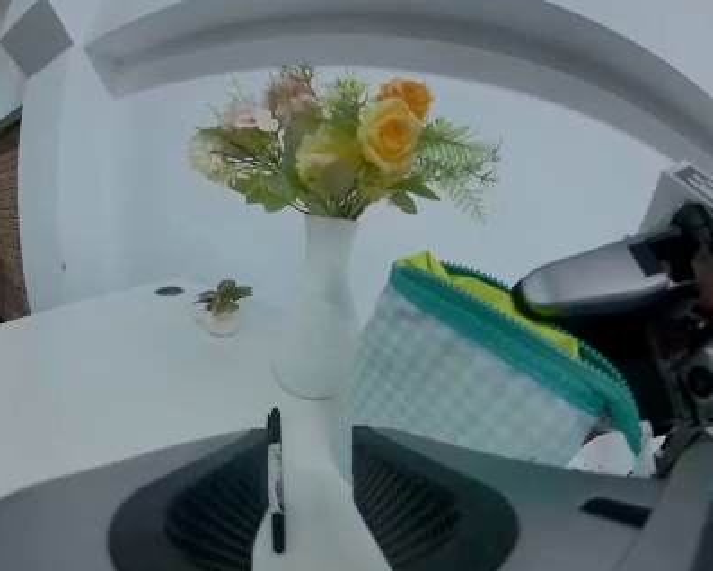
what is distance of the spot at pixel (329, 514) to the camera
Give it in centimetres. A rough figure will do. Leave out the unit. 16
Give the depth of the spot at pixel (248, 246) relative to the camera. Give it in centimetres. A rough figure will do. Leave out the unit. 68
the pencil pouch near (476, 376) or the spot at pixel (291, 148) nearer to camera pencil pouch near (476, 376)
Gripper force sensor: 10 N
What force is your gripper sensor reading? 10 N
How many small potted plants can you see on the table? There is one small potted plant on the table.
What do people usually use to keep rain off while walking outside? An umbrella
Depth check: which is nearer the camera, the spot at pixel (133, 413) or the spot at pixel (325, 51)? spot at pixel (133, 413)
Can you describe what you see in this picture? A white table holds a white vase of flowers, a small potted plant and a pen, while a checkered pouch with a teal zipper is held open by another gripper at the right.
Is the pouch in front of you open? Yes, the pouch is open.
